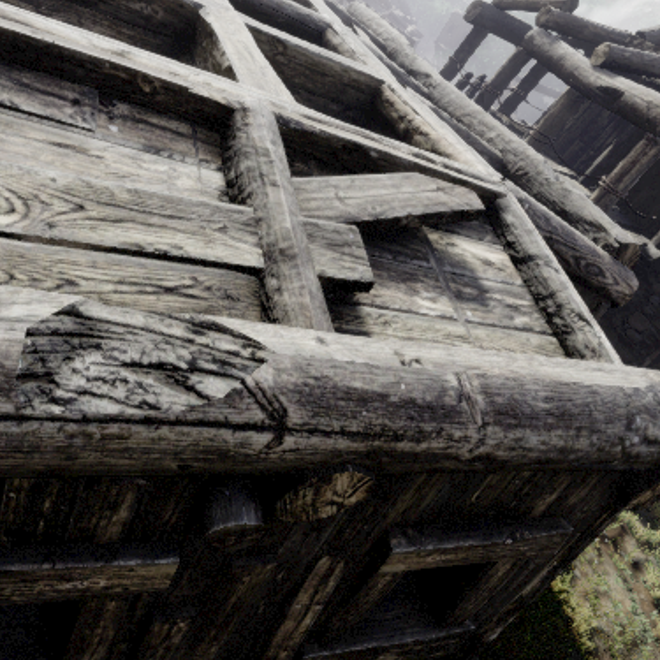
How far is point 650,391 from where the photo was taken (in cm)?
305

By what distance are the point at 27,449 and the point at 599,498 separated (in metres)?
3.17

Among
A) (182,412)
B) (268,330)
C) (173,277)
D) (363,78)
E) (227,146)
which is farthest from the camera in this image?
(363,78)

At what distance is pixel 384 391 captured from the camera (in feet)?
7.06

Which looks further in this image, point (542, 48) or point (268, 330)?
point (542, 48)

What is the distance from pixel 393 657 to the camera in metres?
3.86

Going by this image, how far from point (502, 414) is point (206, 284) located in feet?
4.62

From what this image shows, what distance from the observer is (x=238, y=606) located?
2.84m

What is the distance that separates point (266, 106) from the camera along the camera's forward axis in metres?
3.45

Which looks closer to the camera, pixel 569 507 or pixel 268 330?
pixel 268 330

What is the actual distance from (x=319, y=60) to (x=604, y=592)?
7064mm

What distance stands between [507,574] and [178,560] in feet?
7.54

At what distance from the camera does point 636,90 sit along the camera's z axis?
9.75m

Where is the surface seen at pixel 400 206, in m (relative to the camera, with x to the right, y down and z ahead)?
(0.44, -0.79, 3.54)

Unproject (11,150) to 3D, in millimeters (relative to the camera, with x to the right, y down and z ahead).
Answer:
(-1469, -830, 2488)

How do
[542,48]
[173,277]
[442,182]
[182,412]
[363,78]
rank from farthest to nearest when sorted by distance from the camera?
[542,48] > [363,78] > [442,182] > [173,277] > [182,412]

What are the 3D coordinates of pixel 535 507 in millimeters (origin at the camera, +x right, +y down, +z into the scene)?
(1153, 990, 3292)

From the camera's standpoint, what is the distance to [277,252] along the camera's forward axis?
272 cm

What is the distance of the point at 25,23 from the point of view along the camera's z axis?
9.19 feet

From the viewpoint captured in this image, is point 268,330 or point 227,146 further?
point 227,146

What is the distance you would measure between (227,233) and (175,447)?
1.24m

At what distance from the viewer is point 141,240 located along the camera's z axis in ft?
8.02

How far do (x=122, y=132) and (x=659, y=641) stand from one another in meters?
7.84
